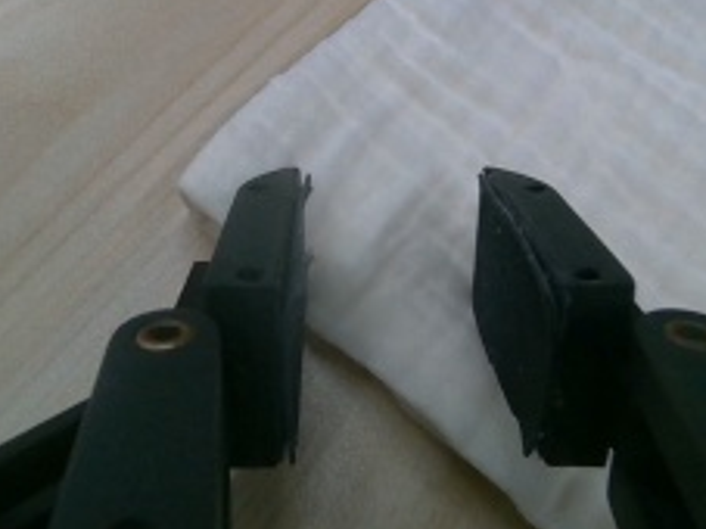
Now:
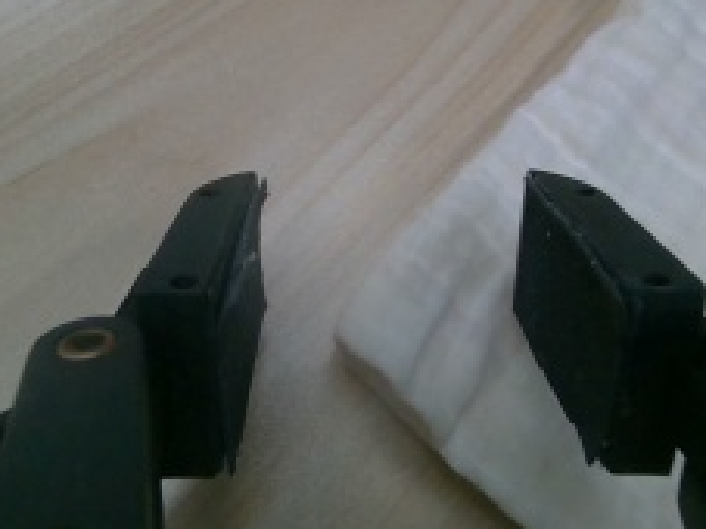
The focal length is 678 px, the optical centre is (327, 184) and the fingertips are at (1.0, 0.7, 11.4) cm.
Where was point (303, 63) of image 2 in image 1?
[168, 7]
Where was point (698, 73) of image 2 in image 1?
out of view
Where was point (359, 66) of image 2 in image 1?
[224, 5]
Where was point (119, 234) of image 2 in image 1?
out of view
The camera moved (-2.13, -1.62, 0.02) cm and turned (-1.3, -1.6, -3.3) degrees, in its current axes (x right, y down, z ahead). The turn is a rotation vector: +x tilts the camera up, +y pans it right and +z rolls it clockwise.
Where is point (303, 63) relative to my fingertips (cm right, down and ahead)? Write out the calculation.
Match in image 1: (168, 7)
Lens distortion: small
Corrected for the turn = (168, 7) rotated by (1.3, 1.6, 3.3) degrees = (198, -17)
Shift in x = 198 − 303 = -105 px
Pixels from centre = 198 − 327 = -129 px
Depth = (focal length × move right − pixels from centre × move ahead) / shift = (678 × (-2.13) − (-129) × 0.02) / (-105) = (-1444.14 − (-2.58)) / (-105) = -1441.56 / (-105) = 13.7 cm
Right of the camera = (x − centre x) × depth / focal length = (303 − 327) × 13.7 / 678 = -0.5 cm
Down from the camera = (y − centre y) × depth / focal length = (63 − 184) × 13.7 / 678 = -2.4 cm
From the fingertips = (right, down, depth) − fingertips = (-0.5, -2.4, 13.7) − (1.0, 0.7, 11.4) = (-1.5, -3.1, 2.3) cm
Would the fingertips close on that exact spot? no
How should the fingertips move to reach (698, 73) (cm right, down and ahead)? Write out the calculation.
Match in image 1: out of view, so can't triangulate
Estimated depth ≈ 15.5 cm
Right of the camera = (x − centre x) × depth / focal length = (698 − 327) × 15.5 / 678 = 8.5 cm
Down from the camera = (y − centre y) × depth / focal length = (73 − 184) × 15.5 / 678 = -2.5 cm
From the fingertips = (right, down, depth) − fingertips = (8.5, -2.5, 15.5) − (1.0, 0.7, 11.4) = (7.5, -3.2, 4.1) cm
Would the fingertips close on that exact spot? no
